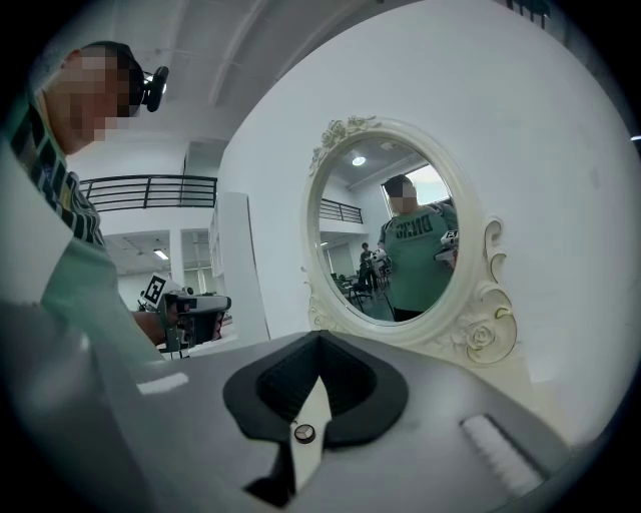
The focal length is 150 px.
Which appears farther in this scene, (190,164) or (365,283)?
(190,164)

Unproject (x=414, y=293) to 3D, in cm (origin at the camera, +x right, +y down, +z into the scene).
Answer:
(24.0, 9.4, 34.5)

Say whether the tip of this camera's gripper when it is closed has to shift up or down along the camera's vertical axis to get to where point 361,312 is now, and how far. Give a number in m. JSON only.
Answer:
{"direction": "down", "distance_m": 0.131}

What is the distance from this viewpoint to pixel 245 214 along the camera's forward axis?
3.847 ft

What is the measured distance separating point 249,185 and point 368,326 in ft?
4.299

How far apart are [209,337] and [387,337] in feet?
1.440

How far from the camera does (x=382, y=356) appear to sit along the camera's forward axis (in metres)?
0.065

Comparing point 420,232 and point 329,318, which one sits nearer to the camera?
point 420,232

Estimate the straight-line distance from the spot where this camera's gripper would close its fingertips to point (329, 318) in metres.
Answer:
0.472

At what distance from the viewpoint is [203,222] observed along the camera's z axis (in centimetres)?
259.9

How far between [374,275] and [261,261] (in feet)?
2.761

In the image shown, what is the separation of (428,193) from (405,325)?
0.333 metres

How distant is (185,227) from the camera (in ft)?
7.684

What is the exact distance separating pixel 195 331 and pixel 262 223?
82.4 centimetres

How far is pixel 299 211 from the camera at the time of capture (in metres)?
0.626

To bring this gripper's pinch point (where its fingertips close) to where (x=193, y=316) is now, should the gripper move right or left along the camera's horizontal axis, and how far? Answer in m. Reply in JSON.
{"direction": "left", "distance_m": 0.243}

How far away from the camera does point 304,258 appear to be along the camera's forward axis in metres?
0.588

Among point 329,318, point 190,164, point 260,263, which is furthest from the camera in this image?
point 190,164

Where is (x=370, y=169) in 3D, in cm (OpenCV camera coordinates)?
(14.8, -25.7, 40.3)

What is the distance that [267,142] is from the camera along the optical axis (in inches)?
33.93

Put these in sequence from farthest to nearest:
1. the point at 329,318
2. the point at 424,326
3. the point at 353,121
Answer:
the point at 329,318, the point at 353,121, the point at 424,326

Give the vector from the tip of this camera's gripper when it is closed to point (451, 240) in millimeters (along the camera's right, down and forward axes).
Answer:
(292, -86, 162)

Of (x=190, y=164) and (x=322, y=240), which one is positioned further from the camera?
(x=190, y=164)

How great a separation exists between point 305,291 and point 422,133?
2.156 ft

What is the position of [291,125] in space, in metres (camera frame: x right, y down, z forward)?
(-0.148, -0.683, 0.641)

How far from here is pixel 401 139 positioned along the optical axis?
294 mm

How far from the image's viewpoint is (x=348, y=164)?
452mm
